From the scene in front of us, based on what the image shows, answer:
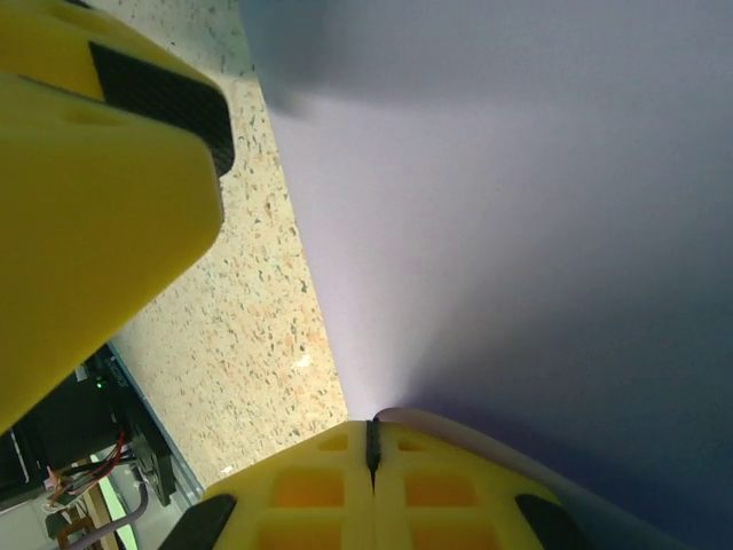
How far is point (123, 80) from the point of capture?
0.237 feet

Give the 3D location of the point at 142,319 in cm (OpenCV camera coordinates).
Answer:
(-14.1, 2.5, 27.9)

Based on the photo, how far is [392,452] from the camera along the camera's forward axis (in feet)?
0.247

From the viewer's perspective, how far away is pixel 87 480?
1.201ft

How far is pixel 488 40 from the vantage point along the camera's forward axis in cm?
6.7

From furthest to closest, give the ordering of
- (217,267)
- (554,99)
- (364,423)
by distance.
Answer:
(217,267)
(364,423)
(554,99)

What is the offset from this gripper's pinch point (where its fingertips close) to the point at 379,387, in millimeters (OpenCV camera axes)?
(1, -8, 17)

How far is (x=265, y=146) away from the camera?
0.122m

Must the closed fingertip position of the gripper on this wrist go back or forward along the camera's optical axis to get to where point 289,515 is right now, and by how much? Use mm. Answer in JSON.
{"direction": "back", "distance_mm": 35}

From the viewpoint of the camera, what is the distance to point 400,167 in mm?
86

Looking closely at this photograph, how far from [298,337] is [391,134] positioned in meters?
0.073

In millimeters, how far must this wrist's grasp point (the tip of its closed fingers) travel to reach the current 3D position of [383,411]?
16

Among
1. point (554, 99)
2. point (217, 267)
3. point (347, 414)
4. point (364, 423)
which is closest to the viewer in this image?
point (554, 99)

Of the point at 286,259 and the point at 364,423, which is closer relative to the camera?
the point at 364,423

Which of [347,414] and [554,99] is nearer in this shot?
[554,99]

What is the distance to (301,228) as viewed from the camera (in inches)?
4.65

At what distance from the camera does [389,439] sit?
0.081 m

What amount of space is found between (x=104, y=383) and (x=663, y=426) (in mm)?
416

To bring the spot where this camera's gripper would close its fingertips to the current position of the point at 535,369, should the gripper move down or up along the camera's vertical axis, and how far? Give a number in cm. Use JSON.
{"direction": "up", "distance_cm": 1.9}

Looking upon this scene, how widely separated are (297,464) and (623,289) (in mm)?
55

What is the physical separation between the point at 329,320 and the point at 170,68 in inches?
2.70

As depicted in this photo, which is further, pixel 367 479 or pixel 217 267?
pixel 217 267

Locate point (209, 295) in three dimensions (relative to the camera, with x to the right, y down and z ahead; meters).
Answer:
(-0.065, 0.006, 0.184)

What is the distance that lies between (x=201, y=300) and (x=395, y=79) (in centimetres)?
14.2

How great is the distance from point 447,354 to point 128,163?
0.065 m

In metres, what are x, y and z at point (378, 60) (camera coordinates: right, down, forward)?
(0.002, -0.041, 0.084)

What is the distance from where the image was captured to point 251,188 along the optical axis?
13.4cm
